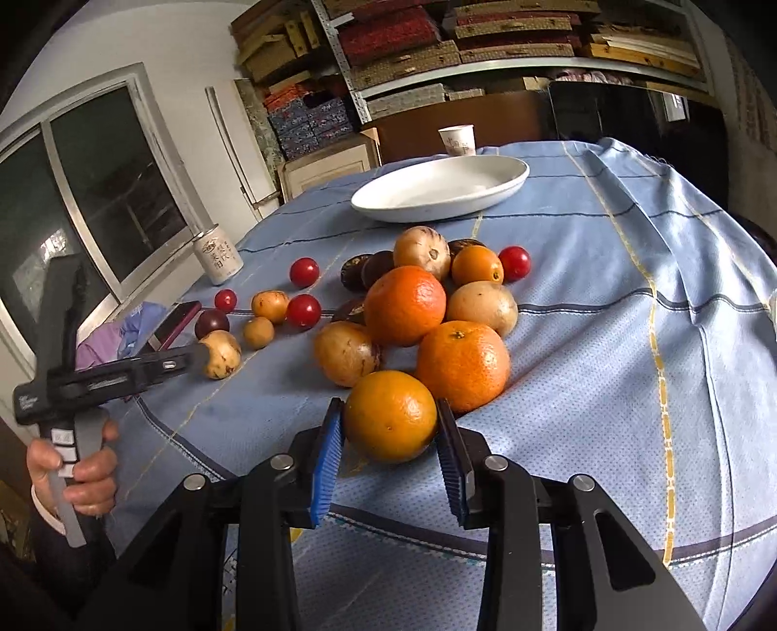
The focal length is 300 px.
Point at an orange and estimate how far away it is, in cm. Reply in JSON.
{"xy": [389, 417], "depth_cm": 10.1}
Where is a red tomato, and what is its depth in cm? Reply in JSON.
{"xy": [516, 261], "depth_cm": 20.5}
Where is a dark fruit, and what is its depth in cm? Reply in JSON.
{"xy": [211, 321], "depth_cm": 26.8}
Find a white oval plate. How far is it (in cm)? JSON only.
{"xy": [449, 187], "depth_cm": 42.3}
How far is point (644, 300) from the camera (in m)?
0.143
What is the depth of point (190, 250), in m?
1.200
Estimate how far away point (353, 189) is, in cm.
61.7
